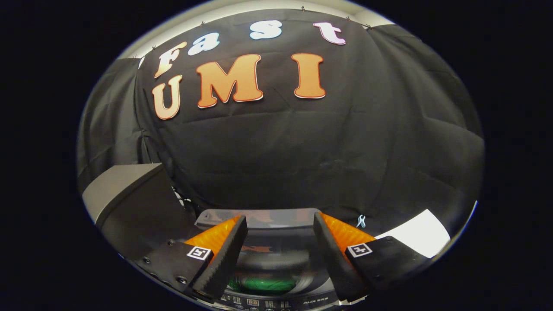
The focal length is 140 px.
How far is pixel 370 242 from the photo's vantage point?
67 millimetres

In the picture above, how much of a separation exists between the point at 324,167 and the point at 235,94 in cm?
70.6

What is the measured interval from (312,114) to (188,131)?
76.1cm

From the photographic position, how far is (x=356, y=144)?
0.767m

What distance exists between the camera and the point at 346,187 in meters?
0.892

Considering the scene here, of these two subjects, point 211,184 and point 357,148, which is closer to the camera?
point 357,148

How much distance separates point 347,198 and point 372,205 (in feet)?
0.870

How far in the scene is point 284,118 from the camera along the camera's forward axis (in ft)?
2.345

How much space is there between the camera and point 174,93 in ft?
2.057

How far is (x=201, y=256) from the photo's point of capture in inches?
2.24

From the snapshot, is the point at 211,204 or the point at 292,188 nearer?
the point at 292,188

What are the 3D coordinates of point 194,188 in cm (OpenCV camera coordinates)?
(-70.9, 25.7, 99.9)

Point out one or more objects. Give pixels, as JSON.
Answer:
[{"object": "panel", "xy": [277, 302]}, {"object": "washing machine", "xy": [277, 259]}, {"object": "green clothes", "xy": [267, 285]}, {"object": "raised lid", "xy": [263, 216]}]

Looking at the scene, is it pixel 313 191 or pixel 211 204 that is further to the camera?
pixel 211 204

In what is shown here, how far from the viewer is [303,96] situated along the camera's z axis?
26.07 inches

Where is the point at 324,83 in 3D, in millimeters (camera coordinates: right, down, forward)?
(241, -485, 627)

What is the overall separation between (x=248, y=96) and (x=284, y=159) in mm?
447

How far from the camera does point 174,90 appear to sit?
0.615 metres
